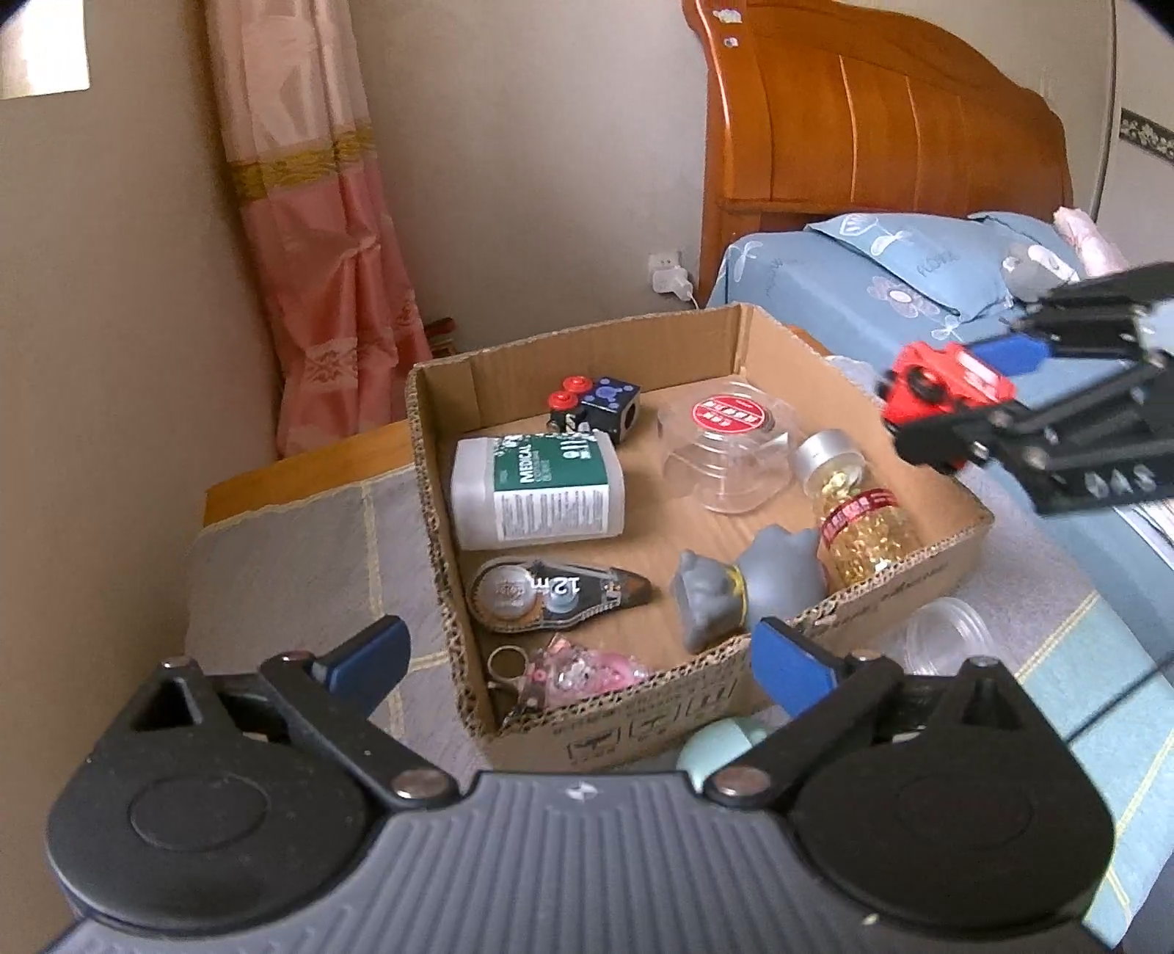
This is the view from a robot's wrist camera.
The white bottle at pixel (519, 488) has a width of 3.2 inches.
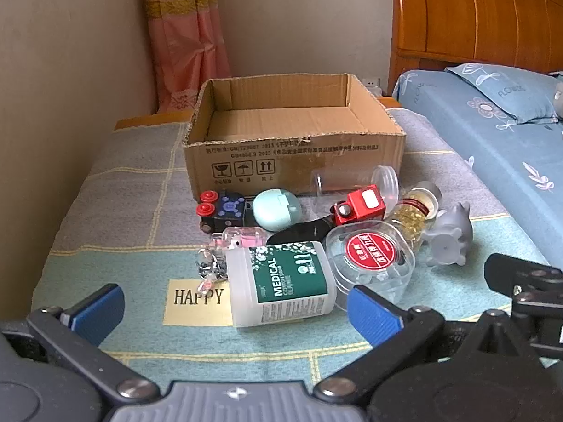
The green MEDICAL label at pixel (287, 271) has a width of 2.1 inches.
